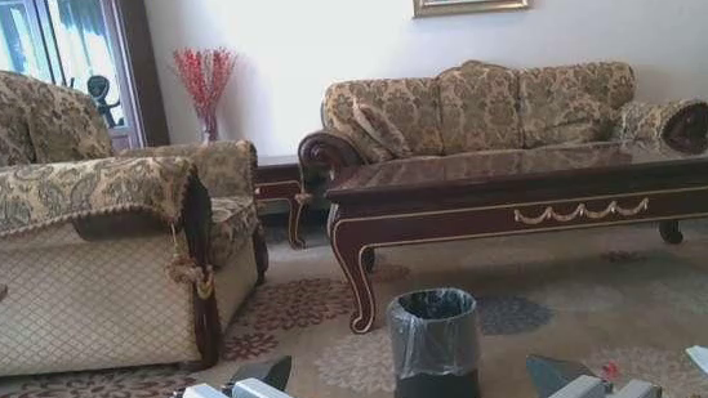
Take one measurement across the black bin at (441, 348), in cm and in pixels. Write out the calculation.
Actual size: about 20.5 cm
Endpoints: (393, 352), (478, 346)
Size in the image = sqrt((478 - 393)^2 + (352 - 346)^2) = 85 px
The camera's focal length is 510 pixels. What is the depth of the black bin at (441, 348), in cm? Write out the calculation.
Depth = focal length * actual size / size in the image = 510 * 20.5 / 85 = 123.0 cm
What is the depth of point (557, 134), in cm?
317.2
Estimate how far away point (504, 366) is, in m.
1.46
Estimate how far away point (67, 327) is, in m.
1.50
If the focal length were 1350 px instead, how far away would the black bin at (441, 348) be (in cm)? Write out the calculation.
Depth = focal length * actual size / size in the image = 1350 * 20.5 / 85 = 325.6 cm
